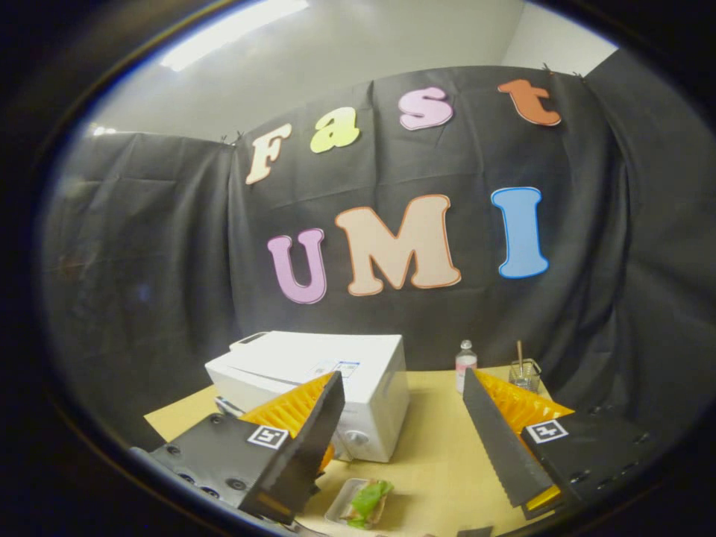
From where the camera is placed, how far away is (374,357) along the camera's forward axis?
448 mm

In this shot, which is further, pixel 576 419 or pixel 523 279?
pixel 523 279

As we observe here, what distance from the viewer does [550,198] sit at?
49.3 cm

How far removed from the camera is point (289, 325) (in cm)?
93.2

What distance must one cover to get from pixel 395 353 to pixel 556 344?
0.536m

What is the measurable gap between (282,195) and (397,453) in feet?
3.296

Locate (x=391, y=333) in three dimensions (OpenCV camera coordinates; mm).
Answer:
(103, 240, 748)

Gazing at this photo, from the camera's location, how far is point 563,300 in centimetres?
50.1

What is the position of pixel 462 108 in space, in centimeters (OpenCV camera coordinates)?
(30.6, -60.2, 56.6)

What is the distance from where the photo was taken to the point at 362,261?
75.5 centimetres

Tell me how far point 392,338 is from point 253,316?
0.761m

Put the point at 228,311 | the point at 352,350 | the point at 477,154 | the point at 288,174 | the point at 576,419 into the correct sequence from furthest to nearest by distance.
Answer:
the point at 228,311, the point at 288,174, the point at 477,154, the point at 352,350, the point at 576,419

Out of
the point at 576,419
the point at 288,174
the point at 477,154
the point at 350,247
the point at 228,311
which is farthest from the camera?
the point at 228,311

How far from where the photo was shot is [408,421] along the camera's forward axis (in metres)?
0.490

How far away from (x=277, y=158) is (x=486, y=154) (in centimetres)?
81.4

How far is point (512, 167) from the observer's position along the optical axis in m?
0.530

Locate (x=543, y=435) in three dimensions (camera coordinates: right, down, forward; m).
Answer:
(0.063, 0.071, 0.046)

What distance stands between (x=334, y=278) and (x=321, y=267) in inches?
2.64

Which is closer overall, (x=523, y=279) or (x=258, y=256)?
(x=523, y=279)

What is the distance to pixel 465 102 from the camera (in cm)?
55.9

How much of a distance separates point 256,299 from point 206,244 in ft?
1.338

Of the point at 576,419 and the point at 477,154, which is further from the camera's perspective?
the point at 477,154

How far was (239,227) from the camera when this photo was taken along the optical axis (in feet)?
3.359
